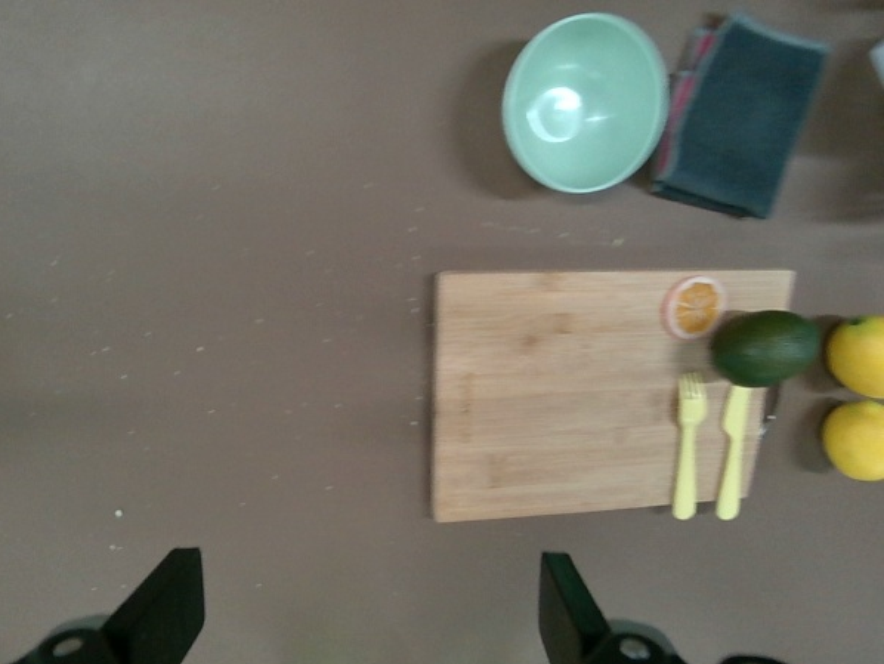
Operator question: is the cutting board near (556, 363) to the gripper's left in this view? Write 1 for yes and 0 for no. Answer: 0
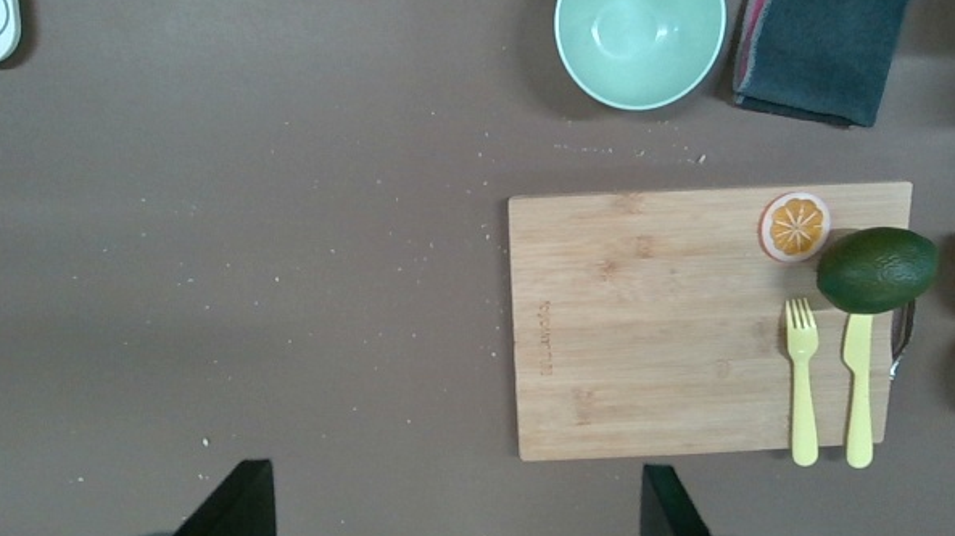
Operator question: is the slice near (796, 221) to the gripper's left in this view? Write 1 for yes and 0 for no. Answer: 0
